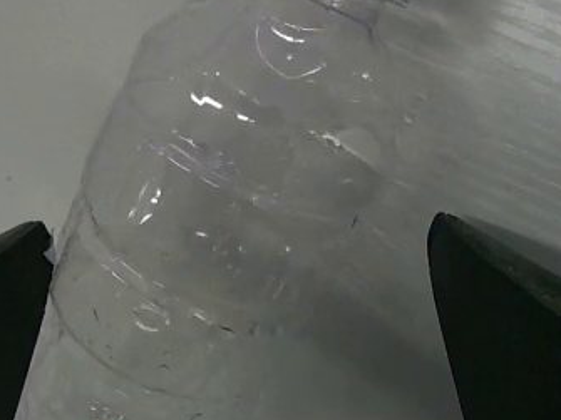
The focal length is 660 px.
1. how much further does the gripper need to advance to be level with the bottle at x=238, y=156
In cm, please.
1.1 centimetres
